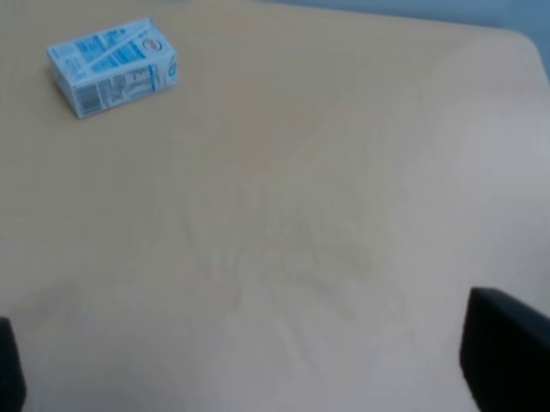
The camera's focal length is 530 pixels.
**Question:** How far into the scene is pixel column 173, row 262, counting from the camera? Round it.
**Answer:** 0.42 meters

**Question:** From this vantage point, how far off is the blue-and-white carton at column 113, row 68? Round it.
**Answer:** 0.48 meters

**Question:** How much distance separates the camera from pixel column 164, row 112? Round it.
**Answer:** 0.51 meters

**Question:** what is distance of pixel column 194, row 145 to the camera
Round it.
**Answer:** 0.49 meters

**Question:** Which is farther away in this picture, pixel column 174, row 240 or pixel column 167, row 56?
**Answer:** pixel column 167, row 56

**Question:** Measure how far pixel column 194, row 145 and the blue-and-white carton at column 113, row 68 are from each other. Round it.
**Answer:** 0.10 meters

**Question:** How far is pixel column 164, row 112 away from pixel column 174, row 240? Round it.
**Answer:** 0.15 meters

**Question:** How far is pixel column 167, row 56 to pixel column 173, row 262? Round it.
**Answer:** 0.20 meters

